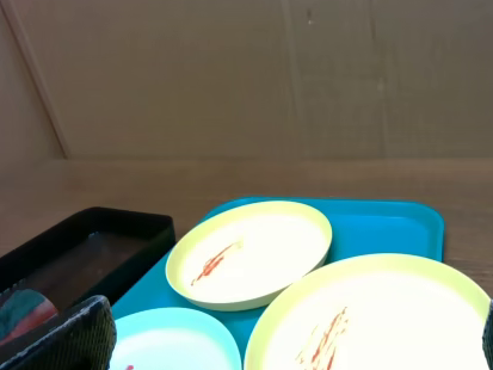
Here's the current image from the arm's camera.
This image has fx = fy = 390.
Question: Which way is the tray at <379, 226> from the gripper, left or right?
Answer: Right.

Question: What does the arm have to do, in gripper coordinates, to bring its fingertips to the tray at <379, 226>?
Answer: 0.092 m to the right / 0.167 m down / 0.313 m forward.

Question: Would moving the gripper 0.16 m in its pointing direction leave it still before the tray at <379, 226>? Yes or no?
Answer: Yes.

